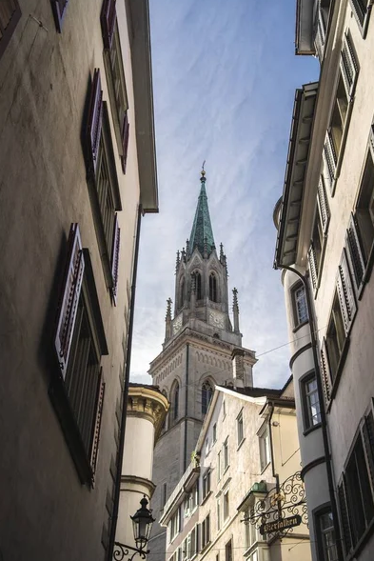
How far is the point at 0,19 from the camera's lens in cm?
421

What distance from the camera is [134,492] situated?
57.7ft

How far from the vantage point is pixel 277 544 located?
810 inches

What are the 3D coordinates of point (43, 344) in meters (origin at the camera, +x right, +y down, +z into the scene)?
(-1.35, 0.60, 5.70)

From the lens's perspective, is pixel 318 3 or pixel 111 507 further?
pixel 318 3

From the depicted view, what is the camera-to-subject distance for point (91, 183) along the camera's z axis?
8055mm

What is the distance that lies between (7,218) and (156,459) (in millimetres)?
63841

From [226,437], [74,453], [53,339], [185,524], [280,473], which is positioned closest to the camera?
[53,339]

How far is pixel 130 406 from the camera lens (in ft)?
61.4

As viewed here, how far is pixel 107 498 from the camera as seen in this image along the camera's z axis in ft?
35.5

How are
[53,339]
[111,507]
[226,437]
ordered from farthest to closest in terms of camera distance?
[226,437]
[111,507]
[53,339]

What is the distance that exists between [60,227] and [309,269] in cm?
1072

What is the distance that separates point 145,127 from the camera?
14912 millimetres

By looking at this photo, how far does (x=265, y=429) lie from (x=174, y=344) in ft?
171

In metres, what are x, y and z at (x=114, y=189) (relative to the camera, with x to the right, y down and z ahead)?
(-1.26, -1.60, 10.60)

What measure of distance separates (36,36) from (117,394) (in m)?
8.23

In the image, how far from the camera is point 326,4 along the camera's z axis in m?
14.4

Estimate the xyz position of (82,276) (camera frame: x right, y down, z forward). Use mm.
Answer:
(-1250, -45, 7247)

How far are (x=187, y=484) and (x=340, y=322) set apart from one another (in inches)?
1090

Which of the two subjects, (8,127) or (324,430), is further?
(324,430)

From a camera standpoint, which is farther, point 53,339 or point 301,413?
point 301,413

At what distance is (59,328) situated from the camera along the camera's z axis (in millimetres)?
6025

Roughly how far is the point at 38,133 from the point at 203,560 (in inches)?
1201
